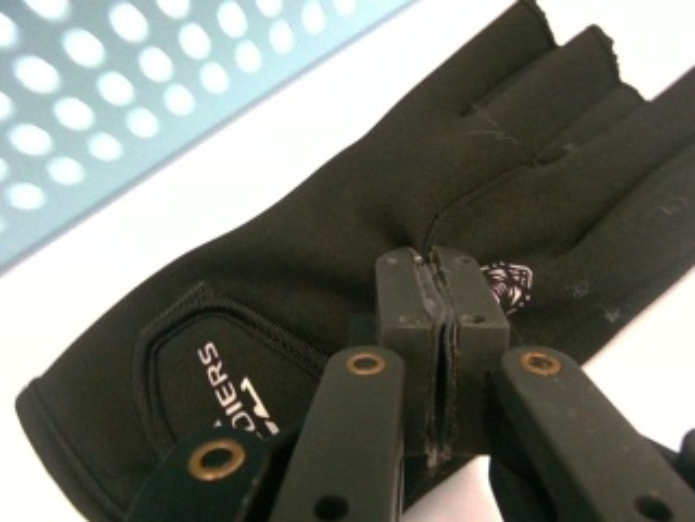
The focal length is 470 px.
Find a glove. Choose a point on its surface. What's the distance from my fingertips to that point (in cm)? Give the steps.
Where the fingertips would meet: at (418, 288), depth ≈ 11.2 cm
Glove: at (200, 355), depth ≈ 12.4 cm
Ahead = object depth - fingertip depth = 12.4 - 11.2 = 1.2 cm
Right of the fingertips ≈ -5.7 cm
Down from the fingertips ≈ 1.9 cm
Straight-line distance = √(ahead² + right² + down²) = √(1.2² + (-5.7)² + 1.9²) = 6.1 cm
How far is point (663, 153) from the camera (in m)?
0.152
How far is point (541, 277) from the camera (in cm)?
13.0
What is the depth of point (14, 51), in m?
0.129
